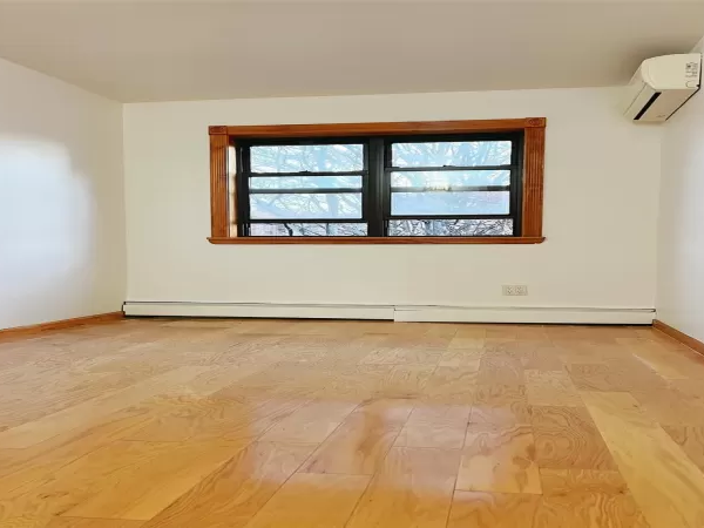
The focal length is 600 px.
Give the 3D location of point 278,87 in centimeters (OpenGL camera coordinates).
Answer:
(-59, 141, -480)

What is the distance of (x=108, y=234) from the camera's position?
5.19 m

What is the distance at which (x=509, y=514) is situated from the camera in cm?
124

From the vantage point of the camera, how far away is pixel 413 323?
16.0 feet

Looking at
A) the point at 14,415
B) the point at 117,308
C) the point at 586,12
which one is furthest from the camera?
the point at 117,308

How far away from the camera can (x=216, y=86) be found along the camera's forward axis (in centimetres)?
480

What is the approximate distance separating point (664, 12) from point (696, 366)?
6.30 ft

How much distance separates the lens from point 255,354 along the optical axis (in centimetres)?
337

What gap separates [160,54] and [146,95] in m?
1.12

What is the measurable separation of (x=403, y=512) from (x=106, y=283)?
4.51 meters

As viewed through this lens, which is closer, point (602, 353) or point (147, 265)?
point (602, 353)

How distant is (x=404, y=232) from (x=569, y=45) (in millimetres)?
2008

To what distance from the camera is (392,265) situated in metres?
5.01

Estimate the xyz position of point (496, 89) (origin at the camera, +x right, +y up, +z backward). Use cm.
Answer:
(116, 140, -476)

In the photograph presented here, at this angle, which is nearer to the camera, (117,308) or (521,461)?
(521,461)

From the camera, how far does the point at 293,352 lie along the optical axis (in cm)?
344

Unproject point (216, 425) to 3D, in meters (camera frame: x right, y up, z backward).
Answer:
(-0.44, -0.52, -1.95)

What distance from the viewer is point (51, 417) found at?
2074 millimetres

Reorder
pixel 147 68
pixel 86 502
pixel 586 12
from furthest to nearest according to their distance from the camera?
pixel 147 68, pixel 586 12, pixel 86 502

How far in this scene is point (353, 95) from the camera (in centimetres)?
501

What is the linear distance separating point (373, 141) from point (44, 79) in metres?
2.55

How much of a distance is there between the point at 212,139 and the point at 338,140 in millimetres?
1089

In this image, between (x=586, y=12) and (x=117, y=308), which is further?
(x=117, y=308)
